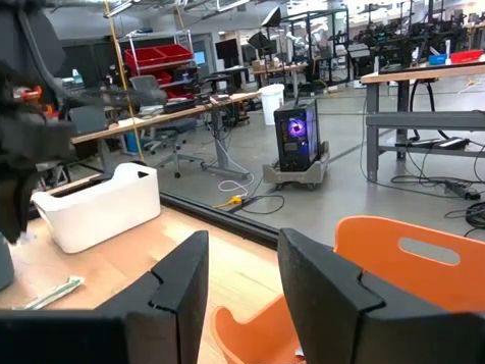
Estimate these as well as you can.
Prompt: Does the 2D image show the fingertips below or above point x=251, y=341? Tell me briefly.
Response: In the 2D image, the fingertips are above point x=251, y=341.

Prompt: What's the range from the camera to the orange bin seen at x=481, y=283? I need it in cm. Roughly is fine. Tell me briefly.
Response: Somewhere near 25 centimetres.

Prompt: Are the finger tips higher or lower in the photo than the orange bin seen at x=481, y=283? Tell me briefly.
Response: In the photo, the finger tips appear higher than the orange bin seen at x=481, y=283.

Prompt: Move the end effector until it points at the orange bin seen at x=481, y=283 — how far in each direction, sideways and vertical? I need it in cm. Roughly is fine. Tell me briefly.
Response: 20 centimetres to the right and 10 centimetres down, roughly.

